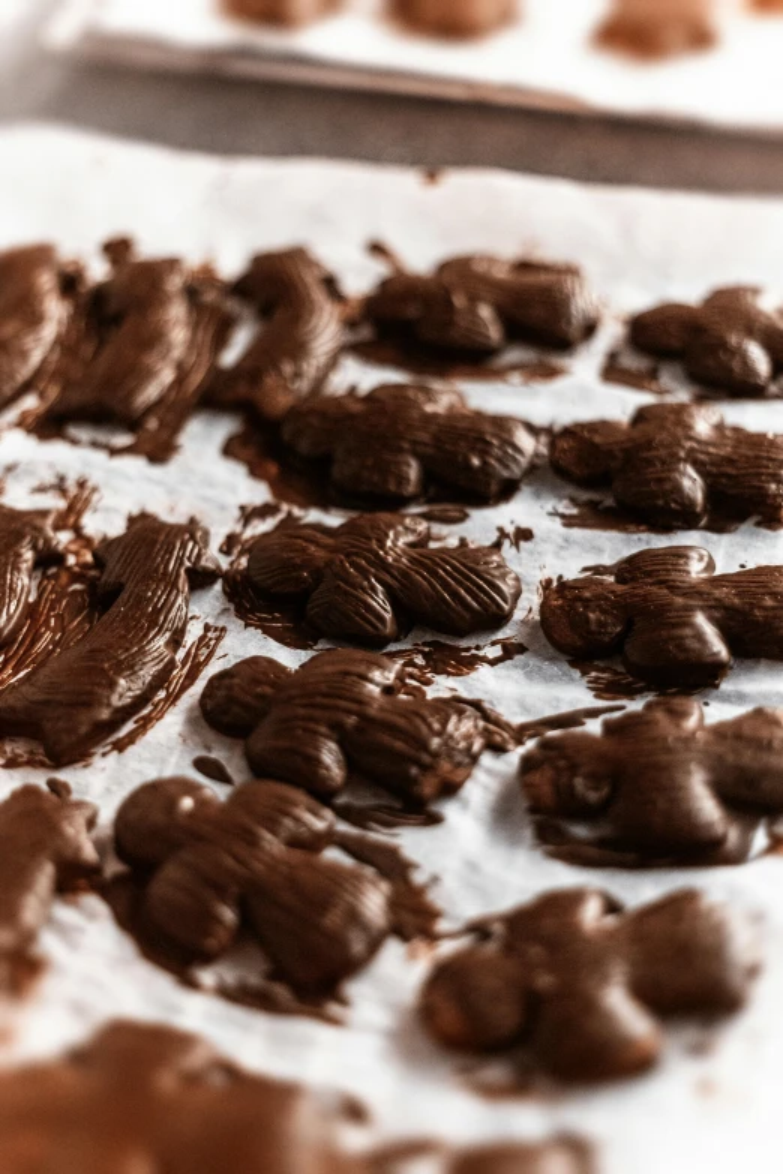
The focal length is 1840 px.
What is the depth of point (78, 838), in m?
0.415
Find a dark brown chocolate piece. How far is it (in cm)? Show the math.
Pixel: (593, 979)
Endpoints: (422, 1009), (755, 949)
Apparent size = sqrt((755 - 422)**2 + (1009 - 949)**2) = 338 px
Real size ~ 7.0 cm
Depth = focal length * real size / apparent size = 1840 * 7.0 / 338 = 38.1 cm
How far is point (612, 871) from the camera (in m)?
0.410
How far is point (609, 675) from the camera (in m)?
0.456
